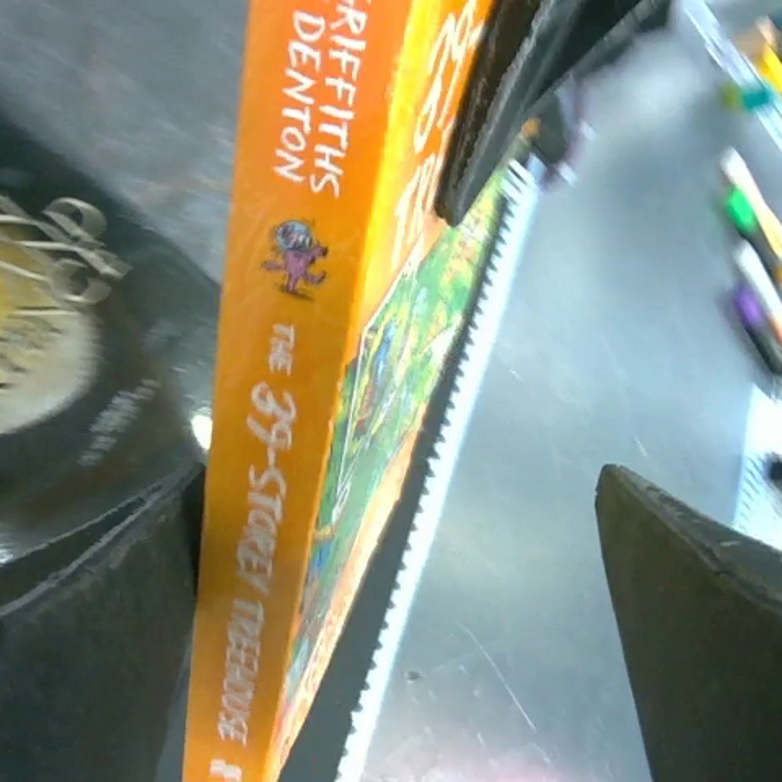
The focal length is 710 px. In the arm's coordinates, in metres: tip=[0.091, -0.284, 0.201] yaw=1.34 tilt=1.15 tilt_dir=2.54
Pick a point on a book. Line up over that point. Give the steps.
Book: at (344, 302)
Where the gripper would land: (372, 481)
Gap right in the image ≈ -0.040 m
Gap up in the image ≈ 0.023 m
Image right, in the arm's axes = (cos(yaw), sin(yaw)) = (cos(1.34), sin(1.34)) = (0.229, 0.973)
Image up, in the arm's axes = (-sin(yaw), cos(yaw)) = (-0.973, 0.229)
Move = gap right * image right + gap up * image up = -0.040 * (0.229, 0.973) + 0.023 * (-0.973, 0.229) = (-0.032, -0.034) m
New position = tip + move = (0.091, -0.284) + (-0.032, -0.034) = (0.059, -0.318) m
Distance to move = sqrt((-0.032)^2 + (-0.034)^2) = 0.047 m
Lined up to begin with (within 0.02 m)? 0.047 >= 0.02, so no
